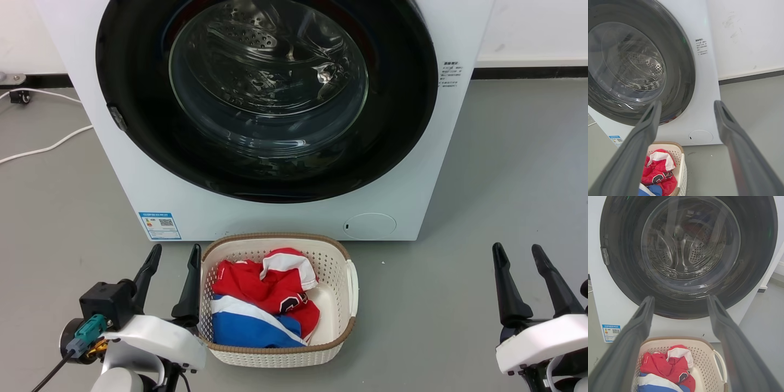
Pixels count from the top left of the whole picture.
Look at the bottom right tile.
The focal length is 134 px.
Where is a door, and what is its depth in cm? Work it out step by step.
Position in the image: (622, 236)
Endpoints: (602, 257), (771, 257)
Size in the image = 771 - 602 = 169 px
True size ≈ 47.7 cm
Distance from the camera = focal length · true size / size in the image = 134 · 47.7 / 169 = 37.8 cm
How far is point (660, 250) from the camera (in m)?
0.427
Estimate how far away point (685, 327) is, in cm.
59.2
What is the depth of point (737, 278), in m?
0.445
